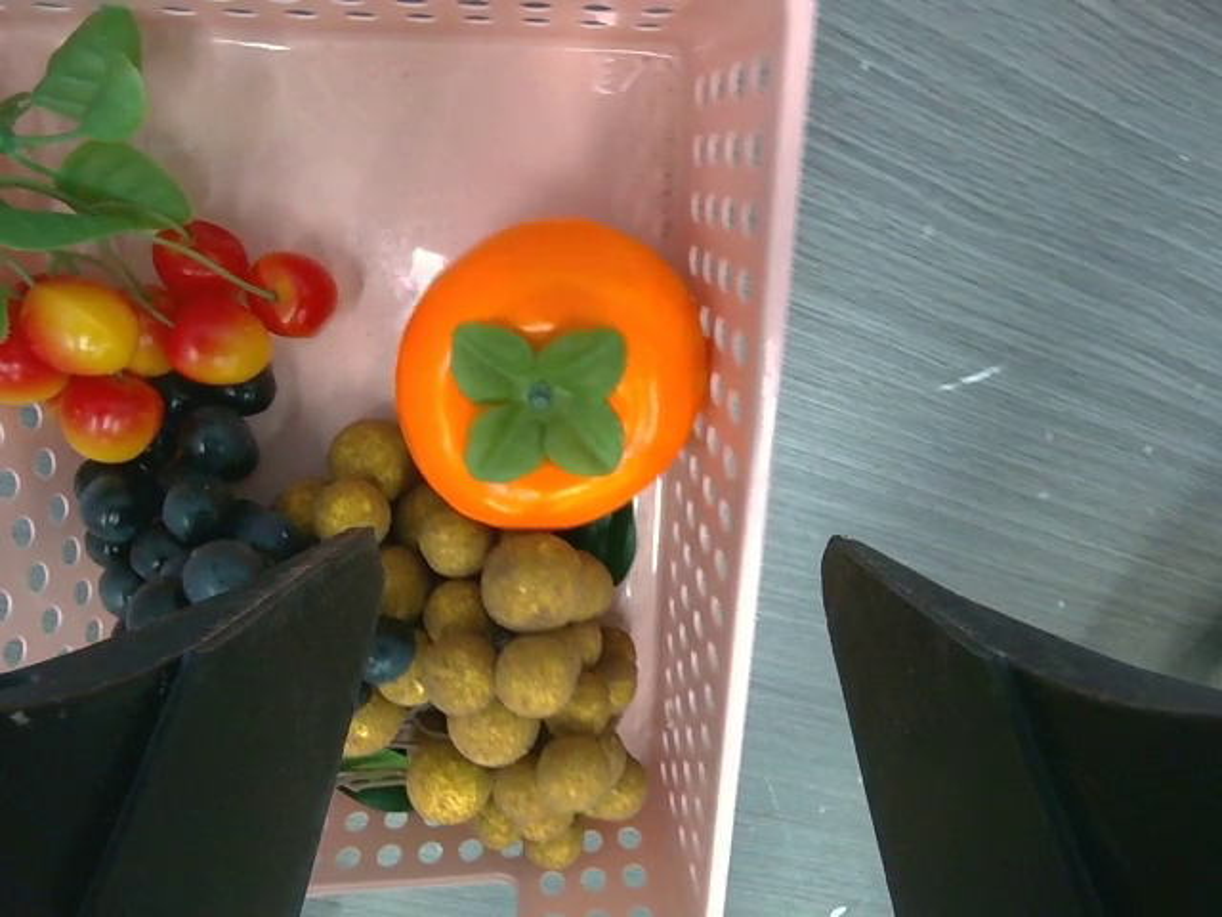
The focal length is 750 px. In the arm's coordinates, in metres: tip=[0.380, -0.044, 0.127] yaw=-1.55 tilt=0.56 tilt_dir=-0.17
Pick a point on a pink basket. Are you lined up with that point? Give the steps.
Pink basket: at (371, 134)
Spot straight below the gripper: (580, 467)
Gap right in the image ≈ -0.057 m
Gap up in the image ≈ 0.083 m
Image right, in the arm's axes = (cos(yaw), sin(yaw)) = (cos(-1.55), sin(-1.55)) = (0.021, -1.000)
Image up, in the arm's axes = (-sin(yaw), cos(yaw)) = (1.000, 0.021)
Move = gap right × image right + gap up × image up = -0.057 × (0.021, -1.000) + 0.083 × (1.000, 0.021) = (0.082, 0.059) m
Goal = tip + move = (0.380, -0.044) + (0.082, 0.059) = (0.462, 0.015) m
Length of the move = √(0.082² + 0.059²) = 0.101 m
Lined up (within 0.02 m)? 0.101 ≥ 0.02, so no
